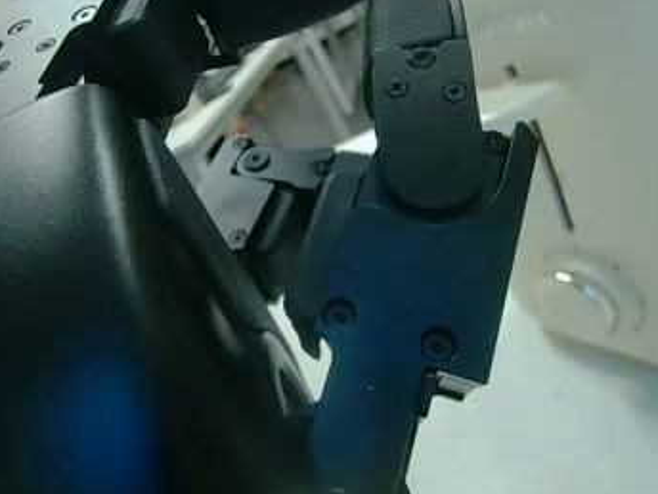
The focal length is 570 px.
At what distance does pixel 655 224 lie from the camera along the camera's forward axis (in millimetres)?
163

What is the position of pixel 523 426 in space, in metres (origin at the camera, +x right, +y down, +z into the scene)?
(0.073, 0.067, 0.217)

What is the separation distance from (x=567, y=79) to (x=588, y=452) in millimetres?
124

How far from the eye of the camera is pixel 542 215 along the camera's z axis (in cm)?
19.4

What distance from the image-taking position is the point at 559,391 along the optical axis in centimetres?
22.1

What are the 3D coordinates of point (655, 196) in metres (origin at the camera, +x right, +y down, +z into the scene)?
(0.089, -0.014, 0.158)

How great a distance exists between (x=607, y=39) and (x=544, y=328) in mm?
144

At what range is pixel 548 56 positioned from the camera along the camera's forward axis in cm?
15.4

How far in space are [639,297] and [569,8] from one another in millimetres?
94

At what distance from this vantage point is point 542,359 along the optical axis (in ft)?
0.78

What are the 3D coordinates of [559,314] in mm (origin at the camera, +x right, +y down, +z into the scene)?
(83, 25, 208)

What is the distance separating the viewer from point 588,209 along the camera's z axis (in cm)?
17.6

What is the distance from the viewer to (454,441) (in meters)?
0.23

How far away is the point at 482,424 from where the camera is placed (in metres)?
0.23

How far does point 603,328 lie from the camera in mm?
191
